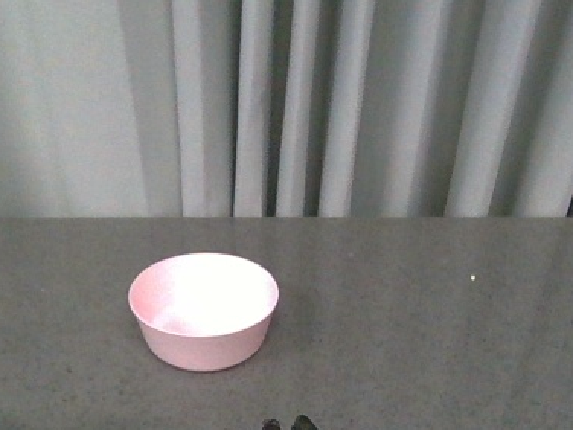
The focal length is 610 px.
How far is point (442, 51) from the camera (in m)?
0.612
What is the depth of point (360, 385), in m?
0.463
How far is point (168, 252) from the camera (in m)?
0.642
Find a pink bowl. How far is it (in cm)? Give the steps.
Position in the image: (203, 307)
Endpoints: (133, 311), (272, 311)
Size in the image = 272 - 133 = 139 px
Physical size ≈ 11.2 cm
Distance from the camera = focal length · physical size / size in the image = 610 · 11.2 / 139 = 49.2 cm
